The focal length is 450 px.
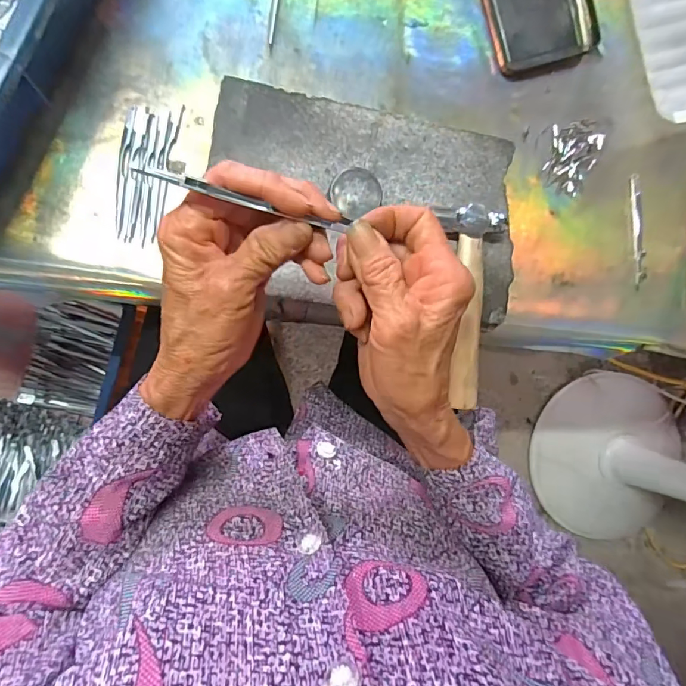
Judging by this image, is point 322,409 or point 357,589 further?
point 322,409

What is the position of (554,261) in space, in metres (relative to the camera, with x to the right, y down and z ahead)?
(0.202, -0.078, 0.438)

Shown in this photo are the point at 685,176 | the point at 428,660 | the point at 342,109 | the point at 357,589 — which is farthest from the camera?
the point at 685,176

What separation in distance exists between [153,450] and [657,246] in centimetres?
50.1

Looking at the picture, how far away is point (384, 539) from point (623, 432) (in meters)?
0.97

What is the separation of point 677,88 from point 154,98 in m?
0.49

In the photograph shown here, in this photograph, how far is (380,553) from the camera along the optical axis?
9.78 inches

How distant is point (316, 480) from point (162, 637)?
0.439 ft

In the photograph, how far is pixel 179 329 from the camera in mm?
218

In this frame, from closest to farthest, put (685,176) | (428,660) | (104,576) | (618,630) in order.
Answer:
1. (428,660)
2. (104,576)
3. (618,630)
4. (685,176)

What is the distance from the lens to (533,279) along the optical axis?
0.43m

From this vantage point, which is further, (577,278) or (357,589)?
(577,278)

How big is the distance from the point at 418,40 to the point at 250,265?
327mm

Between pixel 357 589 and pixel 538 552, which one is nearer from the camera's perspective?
pixel 357 589

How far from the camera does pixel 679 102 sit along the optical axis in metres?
0.44

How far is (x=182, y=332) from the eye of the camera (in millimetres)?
218

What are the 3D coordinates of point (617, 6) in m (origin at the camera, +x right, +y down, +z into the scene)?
(0.263, -0.323, 0.442)

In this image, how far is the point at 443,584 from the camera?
0.735ft

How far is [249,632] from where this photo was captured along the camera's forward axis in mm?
192

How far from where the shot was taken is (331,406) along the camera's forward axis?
421 millimetres

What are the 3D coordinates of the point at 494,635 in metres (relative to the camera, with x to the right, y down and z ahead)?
(0.071, 0.138, 0.213)

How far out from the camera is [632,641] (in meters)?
0.27

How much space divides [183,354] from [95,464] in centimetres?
8.4
